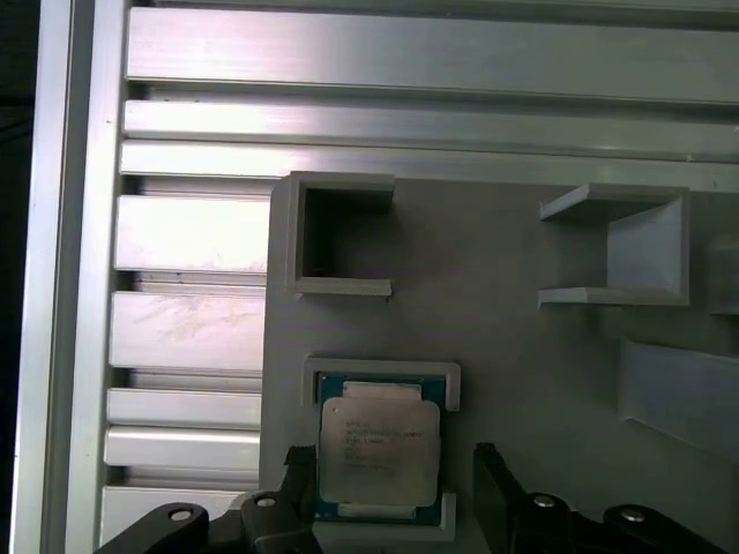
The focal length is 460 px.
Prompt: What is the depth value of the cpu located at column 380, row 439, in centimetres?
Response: Roughly 16.4 cm

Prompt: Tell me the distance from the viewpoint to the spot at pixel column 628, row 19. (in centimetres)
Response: Roughly 19.2 cm

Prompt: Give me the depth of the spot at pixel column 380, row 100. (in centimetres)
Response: Roughly 19.2 cm

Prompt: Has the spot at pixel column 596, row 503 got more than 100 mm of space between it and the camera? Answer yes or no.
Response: Yes

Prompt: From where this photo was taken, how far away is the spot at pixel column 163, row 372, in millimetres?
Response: Roughly 188 mm

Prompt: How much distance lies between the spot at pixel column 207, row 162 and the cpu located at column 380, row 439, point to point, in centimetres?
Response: Roughly 13.0 cm

